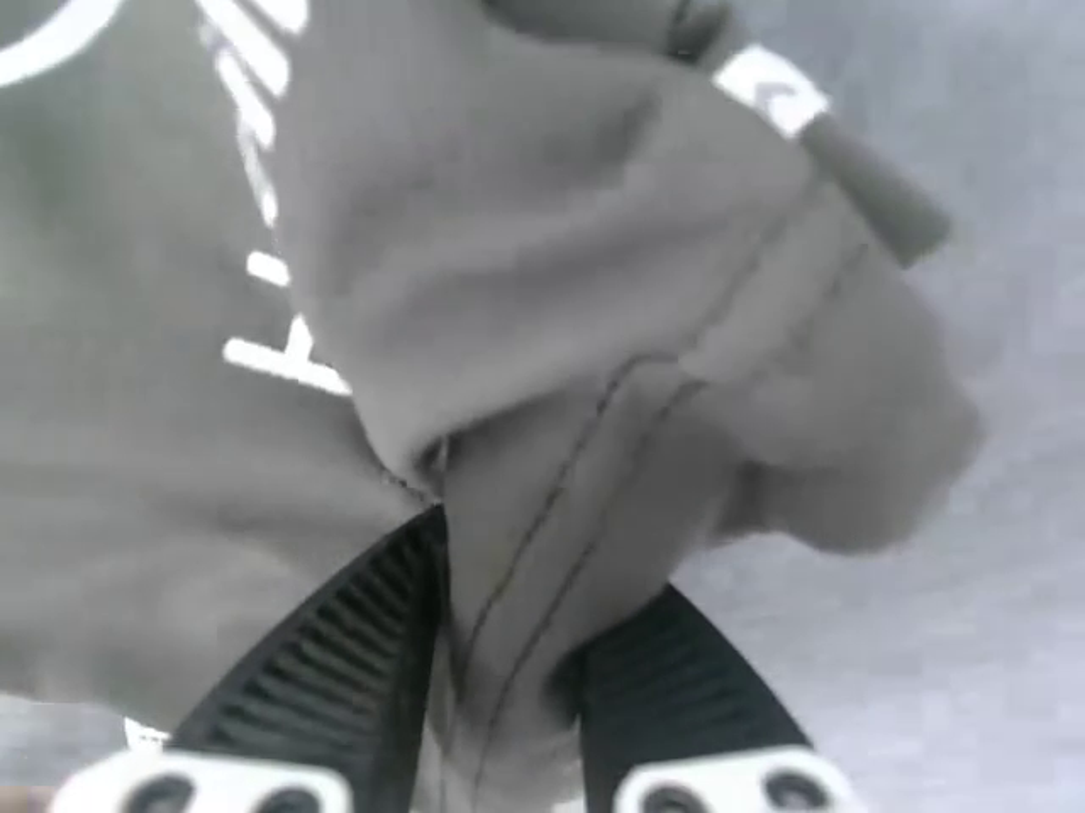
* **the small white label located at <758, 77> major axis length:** 1.4 cm.
